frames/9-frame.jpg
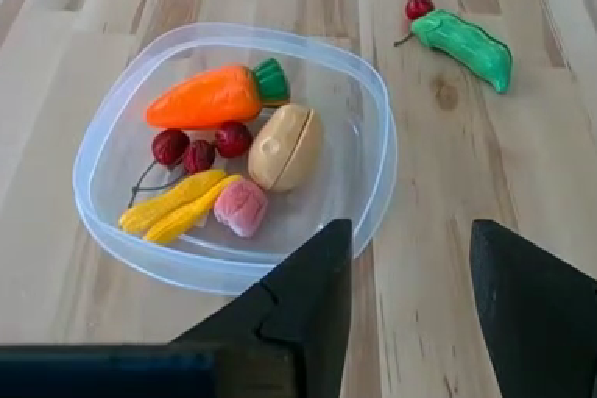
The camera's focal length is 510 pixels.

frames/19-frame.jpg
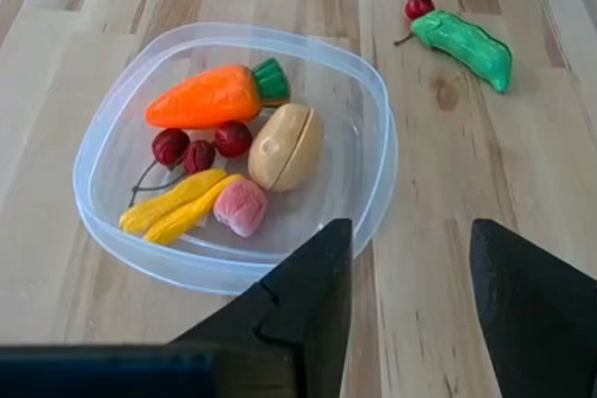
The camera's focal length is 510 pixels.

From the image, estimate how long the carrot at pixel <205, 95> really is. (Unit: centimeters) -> I'd guess 9.2 cm.
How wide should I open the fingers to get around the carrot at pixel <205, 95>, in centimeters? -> roughly 3.7 cm
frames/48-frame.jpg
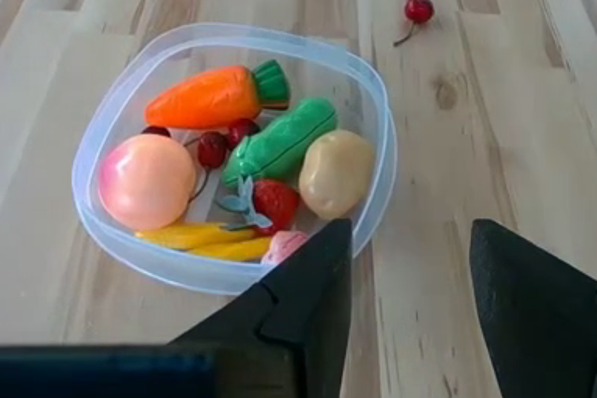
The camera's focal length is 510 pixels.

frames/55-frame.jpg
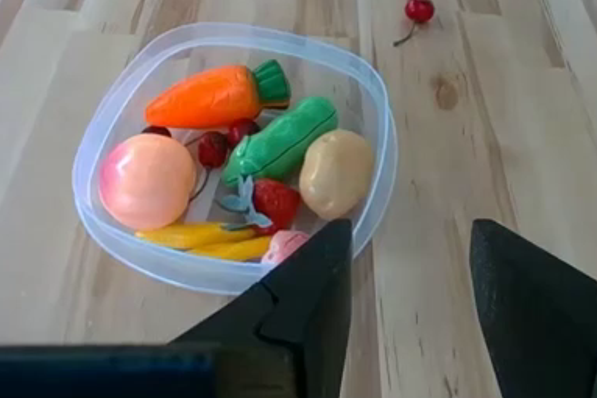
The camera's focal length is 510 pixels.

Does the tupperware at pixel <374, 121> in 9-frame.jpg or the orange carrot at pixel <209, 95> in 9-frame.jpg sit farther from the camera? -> The farther one is the tupperware.
